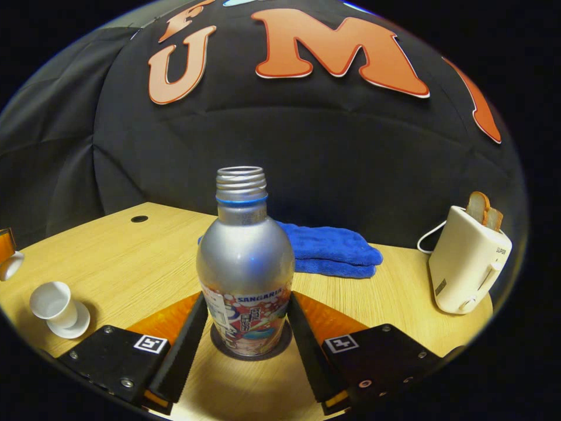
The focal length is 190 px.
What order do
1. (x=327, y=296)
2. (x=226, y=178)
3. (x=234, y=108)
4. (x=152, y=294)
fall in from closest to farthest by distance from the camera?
(x=226, y=178), (x=152, y=294), (x=327, y=296), (x=234, y=108)

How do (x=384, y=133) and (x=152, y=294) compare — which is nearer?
(x=152, y=294)

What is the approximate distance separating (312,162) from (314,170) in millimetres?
19

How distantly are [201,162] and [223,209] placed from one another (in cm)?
42.2

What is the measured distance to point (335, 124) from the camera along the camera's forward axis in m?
0.33

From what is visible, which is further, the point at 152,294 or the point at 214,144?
the point at 214,144

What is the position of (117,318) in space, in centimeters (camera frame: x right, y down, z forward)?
(-20.1, 16.1, 13.0)

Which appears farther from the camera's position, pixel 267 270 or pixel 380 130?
pixel 380 130

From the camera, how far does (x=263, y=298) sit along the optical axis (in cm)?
9.3

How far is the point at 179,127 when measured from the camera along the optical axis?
418 mm

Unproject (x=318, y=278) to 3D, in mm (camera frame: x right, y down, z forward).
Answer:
(69, 128, 296)

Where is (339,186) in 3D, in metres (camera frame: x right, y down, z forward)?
(0.127, -0.058, 0.385)

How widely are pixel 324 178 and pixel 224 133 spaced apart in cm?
25.7

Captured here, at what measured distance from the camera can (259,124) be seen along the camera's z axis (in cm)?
37.0

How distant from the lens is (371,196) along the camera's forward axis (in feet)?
1.24

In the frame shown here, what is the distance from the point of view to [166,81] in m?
0.36

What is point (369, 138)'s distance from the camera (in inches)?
12.73

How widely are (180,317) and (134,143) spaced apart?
64.1cm

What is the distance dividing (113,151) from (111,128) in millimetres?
119

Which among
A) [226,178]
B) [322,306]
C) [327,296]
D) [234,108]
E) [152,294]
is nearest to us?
[226,178]

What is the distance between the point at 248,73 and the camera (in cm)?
31.4

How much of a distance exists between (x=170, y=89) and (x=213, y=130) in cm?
23.6

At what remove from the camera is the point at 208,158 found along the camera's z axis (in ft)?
1.44
